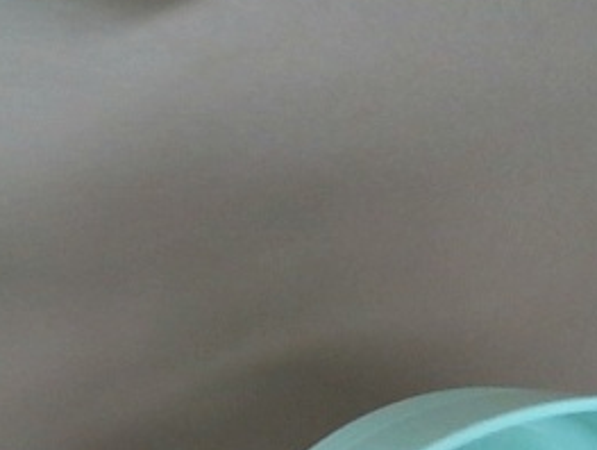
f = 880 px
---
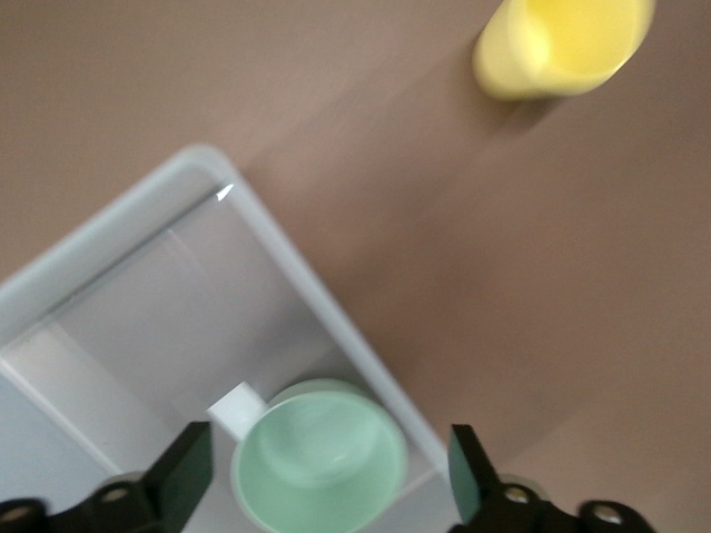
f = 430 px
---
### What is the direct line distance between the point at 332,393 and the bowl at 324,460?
About 7.7 cm

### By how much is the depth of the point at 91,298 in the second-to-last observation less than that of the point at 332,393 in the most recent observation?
7.8 cm

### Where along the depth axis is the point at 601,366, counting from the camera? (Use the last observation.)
About 36.6 cm

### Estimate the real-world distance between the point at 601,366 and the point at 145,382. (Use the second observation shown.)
About 37.2 cm

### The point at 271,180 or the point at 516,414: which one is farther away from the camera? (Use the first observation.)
The point at 271,180

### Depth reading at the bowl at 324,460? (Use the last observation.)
About 35.0 cm

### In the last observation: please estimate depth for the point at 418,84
About 30.4 cm

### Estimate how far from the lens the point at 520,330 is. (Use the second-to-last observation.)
About 25.6 cm

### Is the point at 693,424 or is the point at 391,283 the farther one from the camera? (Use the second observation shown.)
The point at 693,424

